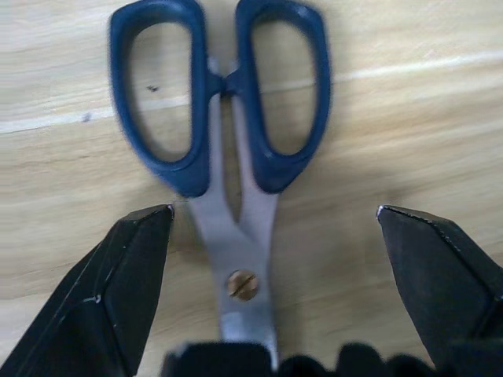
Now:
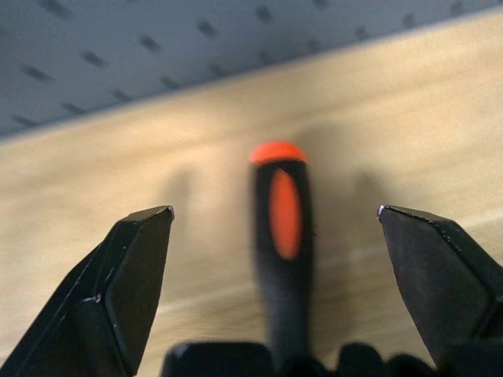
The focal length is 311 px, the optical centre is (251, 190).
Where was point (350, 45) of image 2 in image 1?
out of view
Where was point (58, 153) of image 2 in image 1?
out of view
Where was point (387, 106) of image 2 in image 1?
out of view
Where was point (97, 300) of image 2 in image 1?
on the gripper
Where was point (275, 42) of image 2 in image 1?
out of view
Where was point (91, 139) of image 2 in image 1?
out of view
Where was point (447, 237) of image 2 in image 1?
on the gripper
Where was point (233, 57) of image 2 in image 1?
out of view
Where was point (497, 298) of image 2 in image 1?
on the gripper
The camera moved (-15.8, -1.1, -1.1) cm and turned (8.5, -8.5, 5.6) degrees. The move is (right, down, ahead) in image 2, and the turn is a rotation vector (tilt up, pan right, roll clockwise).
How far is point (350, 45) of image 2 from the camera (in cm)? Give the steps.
Same point in image 1: out of view, so can't triangulate
Estimated depth ≈ 16.9 cm
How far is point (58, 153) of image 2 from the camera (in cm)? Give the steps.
Same point in image 1: out of view, so can't triangulate
Estimated depth ≈ 16.4 cm
